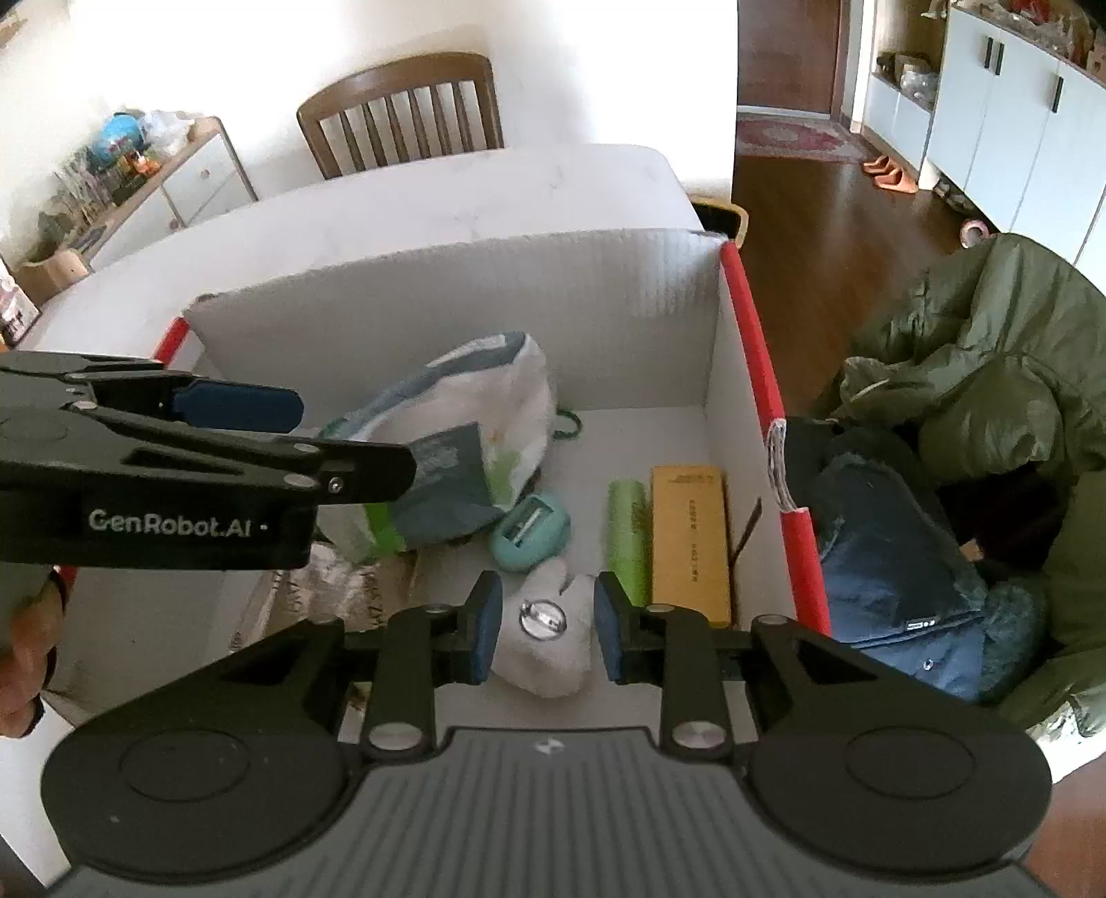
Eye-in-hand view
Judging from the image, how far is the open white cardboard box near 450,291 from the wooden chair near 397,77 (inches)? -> 39
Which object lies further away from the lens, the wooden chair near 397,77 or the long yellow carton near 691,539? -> wooden chair
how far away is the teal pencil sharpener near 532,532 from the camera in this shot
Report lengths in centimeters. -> 22
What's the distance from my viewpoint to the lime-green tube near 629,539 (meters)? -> 0.22
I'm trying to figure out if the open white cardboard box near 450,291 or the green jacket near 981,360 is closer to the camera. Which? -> open white cardboard box
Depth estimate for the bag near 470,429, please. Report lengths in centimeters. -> 19
